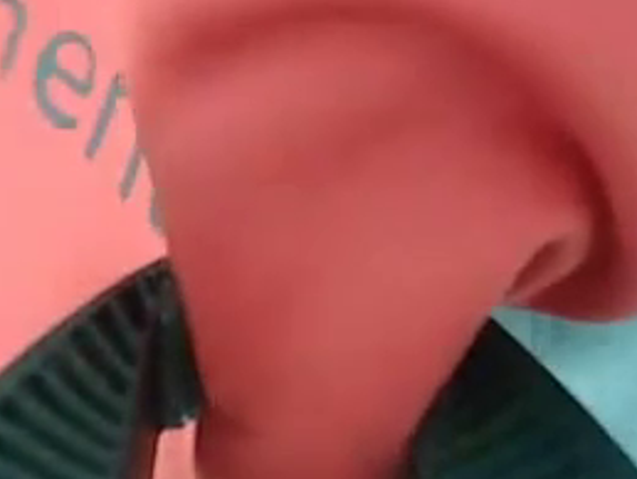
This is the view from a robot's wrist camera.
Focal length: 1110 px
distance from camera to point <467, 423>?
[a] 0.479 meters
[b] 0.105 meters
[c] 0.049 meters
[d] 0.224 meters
[b] 0.105 meters
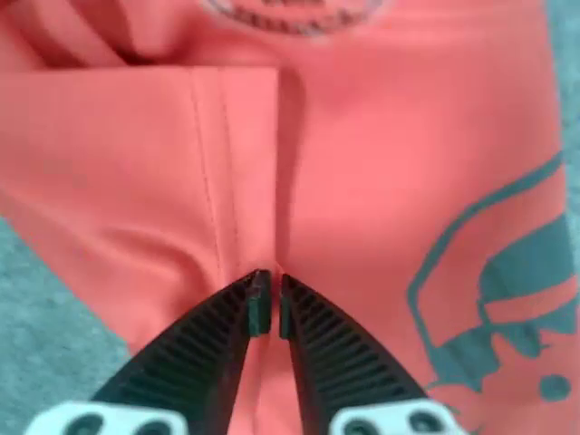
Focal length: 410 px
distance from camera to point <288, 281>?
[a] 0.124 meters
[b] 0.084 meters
[a] 0.124 meters
